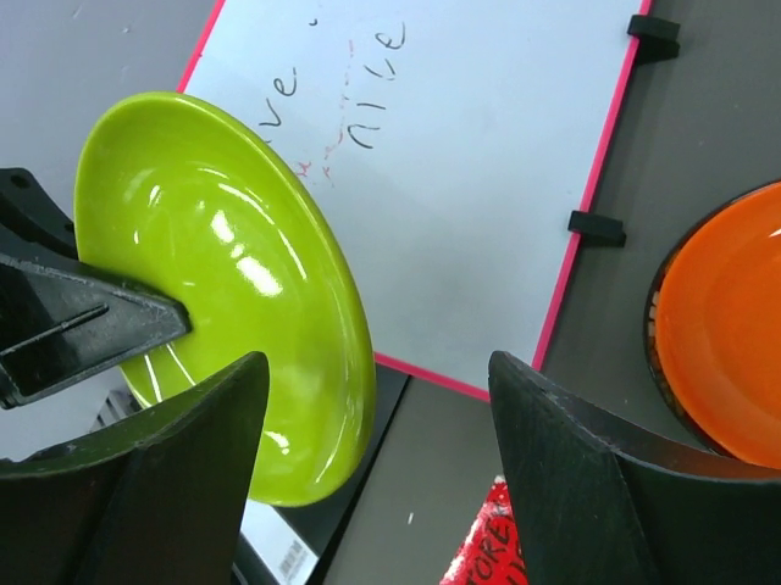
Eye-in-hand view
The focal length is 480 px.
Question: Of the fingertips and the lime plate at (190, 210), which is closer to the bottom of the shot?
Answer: The fingertips.

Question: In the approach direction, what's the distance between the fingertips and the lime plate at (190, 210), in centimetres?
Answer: 5.7 cm.

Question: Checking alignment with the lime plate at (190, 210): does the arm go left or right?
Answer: Left.

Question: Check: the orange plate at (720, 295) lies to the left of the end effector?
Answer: No.

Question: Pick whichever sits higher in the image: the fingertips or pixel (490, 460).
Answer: The fingertips.

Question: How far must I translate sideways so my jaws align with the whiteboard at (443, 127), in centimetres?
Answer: Right 4.0 cm.

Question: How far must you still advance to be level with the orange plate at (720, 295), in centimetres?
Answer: 7.7 cm.

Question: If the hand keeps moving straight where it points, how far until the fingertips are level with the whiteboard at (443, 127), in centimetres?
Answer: 21.2 cm.

